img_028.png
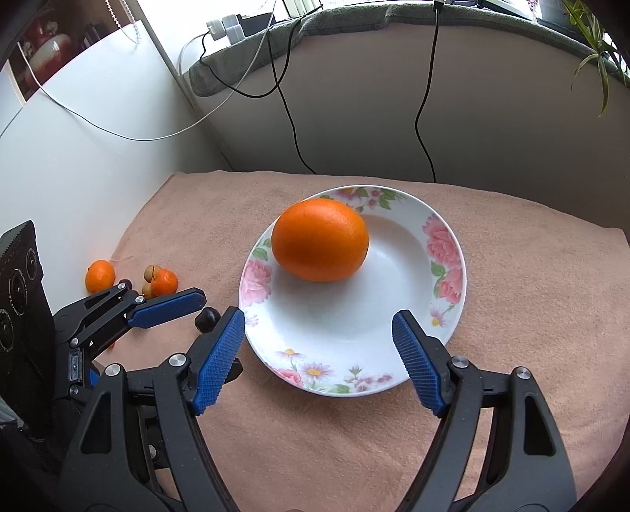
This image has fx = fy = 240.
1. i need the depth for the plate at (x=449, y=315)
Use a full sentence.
The estimated depth of the plate at (x=449, y=315) from the camera is 13.8 centimeters.
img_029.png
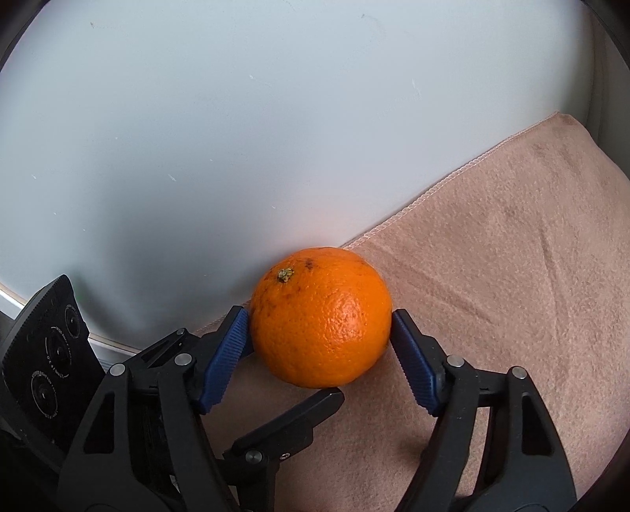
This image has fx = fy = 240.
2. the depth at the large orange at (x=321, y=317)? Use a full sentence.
In camera coordinates, the large orange at (x=321, y=317) has a depth of 9.1 centimeters.
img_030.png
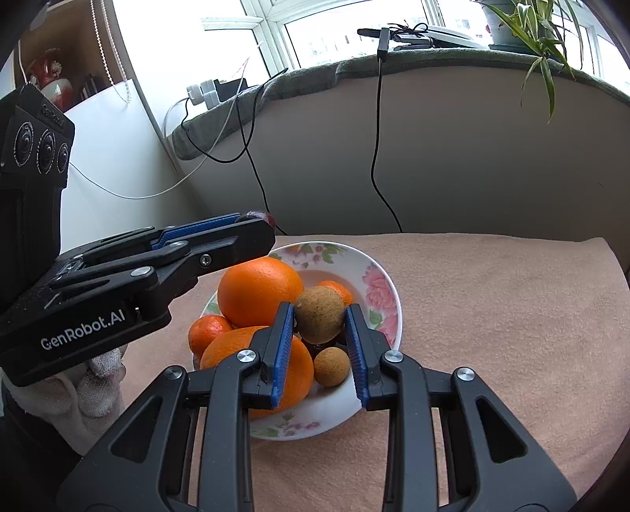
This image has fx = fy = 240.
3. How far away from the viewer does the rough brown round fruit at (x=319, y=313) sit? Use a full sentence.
From where the picture was taken, the rough brown round fruit at (x=319, y=313) is about 11.1 centimeters away.
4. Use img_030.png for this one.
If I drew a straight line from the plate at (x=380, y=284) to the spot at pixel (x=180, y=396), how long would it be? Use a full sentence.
The straight-line distance between the plate at (x=380, y=284) and the spot at pixel (x=180, y=396) is 15.6 centimeters.
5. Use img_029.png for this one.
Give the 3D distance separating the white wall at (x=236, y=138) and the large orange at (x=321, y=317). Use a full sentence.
Measured point to point, the white wall at (x=236, y=138) and the large orange at (x=321, y=317) are 7.6 centimeters apart.
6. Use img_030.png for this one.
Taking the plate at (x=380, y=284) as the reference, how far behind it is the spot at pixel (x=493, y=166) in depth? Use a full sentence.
The camera's distance to the spot at pixel (x=493, y=166) is greater than its distance to the plate at (x=380, y=284) by 8.9 centimeters.
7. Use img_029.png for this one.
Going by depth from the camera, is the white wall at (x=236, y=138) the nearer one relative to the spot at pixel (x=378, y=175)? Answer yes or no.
Yes
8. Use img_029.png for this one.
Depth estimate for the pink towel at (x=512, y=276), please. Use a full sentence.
The pink towel at (x=512, y=276) lies at roughly 10.0 centimeters from the camera.
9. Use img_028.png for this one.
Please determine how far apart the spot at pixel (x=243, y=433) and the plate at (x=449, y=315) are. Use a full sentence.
In the real scene, the spot at pixel (x=243, y=433) and the plate at (x=449, y=315) are separated by 18.2 centimeters, point to point.
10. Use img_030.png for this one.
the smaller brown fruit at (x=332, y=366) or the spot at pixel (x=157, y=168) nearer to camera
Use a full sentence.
Looking at the smaller brown fruit at (x=332, y=366) and the spot at pixel (x=157, y=168), the camera sits closer to the smaller brown fruit at (x=332, y=366).
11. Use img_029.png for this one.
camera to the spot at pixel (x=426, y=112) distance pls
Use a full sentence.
Relative to the camera, the spot at pixel (x=426, y=112) sits at a depth of 9.7 centimeters.
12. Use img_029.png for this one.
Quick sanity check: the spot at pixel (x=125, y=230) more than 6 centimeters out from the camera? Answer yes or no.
Yes
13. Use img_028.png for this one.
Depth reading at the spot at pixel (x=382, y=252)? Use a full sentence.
The estimated depth of the spot at pixel (x=382, y=252) from the camera is 20.6 centimeters.
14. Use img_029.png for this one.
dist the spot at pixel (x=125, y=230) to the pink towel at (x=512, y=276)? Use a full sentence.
The Euclidean distance from the spot at pixel (x=125, y=230) to the pink towel at (x=512, y=276) measures 20.1 centimeters.
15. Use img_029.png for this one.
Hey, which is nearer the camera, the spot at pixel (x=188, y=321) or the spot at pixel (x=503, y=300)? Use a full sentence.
The nearer to the camera, of the spot at pixel (x=188, y=321) and the spot at pixel (x=503, y=300), is the spot at pixel (x=503, y=300).
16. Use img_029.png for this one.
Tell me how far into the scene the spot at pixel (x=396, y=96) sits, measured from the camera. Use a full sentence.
From where the picture was taken, the spot at pixel (x=396, y=96) is about 8.7 centimeters away.
